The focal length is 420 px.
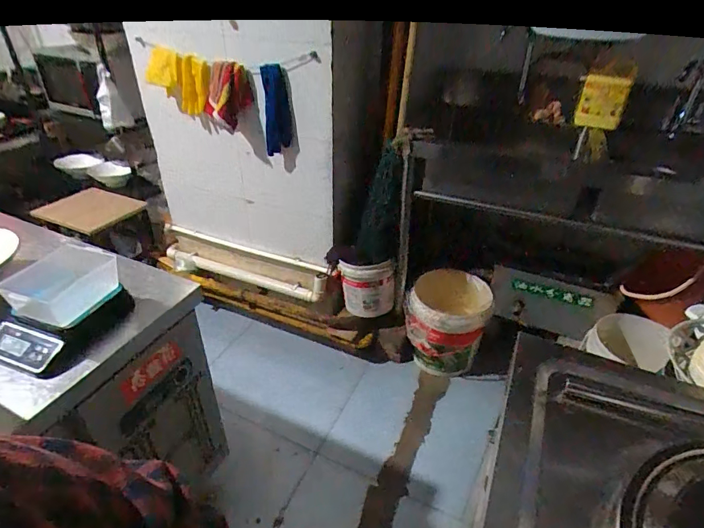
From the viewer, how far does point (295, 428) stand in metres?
1.491

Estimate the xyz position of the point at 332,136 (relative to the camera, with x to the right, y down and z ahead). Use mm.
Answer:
(-59, -381, 1258)

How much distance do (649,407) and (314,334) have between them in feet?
4.164

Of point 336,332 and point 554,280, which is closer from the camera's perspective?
point 554,280

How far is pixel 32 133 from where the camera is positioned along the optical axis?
2022 millimetres

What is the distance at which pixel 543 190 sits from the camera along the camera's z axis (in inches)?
67.03

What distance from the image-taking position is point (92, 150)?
6.360 feet

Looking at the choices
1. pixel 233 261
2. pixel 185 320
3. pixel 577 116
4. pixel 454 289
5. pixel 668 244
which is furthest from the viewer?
pixel 233 261

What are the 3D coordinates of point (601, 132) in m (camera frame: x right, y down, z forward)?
(0.845, -0.447, 1.424)

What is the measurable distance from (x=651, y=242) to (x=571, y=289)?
0.943 ft

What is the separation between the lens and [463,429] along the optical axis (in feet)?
4.694

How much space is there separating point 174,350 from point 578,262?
1.311m

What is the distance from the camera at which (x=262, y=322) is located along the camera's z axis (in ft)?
6.087

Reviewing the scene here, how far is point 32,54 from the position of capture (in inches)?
81.20

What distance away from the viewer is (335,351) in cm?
171.2

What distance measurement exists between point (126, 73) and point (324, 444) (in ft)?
5.186

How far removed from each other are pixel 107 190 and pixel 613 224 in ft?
6.840

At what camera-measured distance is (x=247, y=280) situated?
1836mm

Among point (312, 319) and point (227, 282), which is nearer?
point (312, 319)

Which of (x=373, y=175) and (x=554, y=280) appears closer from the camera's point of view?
(x=373, y=175)

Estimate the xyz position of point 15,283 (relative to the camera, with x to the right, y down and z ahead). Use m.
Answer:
(-0.615, 0.036, 0.768)

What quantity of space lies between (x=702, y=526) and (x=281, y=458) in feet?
3.849

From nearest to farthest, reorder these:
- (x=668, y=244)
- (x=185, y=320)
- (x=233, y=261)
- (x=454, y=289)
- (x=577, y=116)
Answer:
(x=185, y=320) → (x=668, y=244) → (x=577, y=116) → (x=454, y=289) → (x=233, y=261)
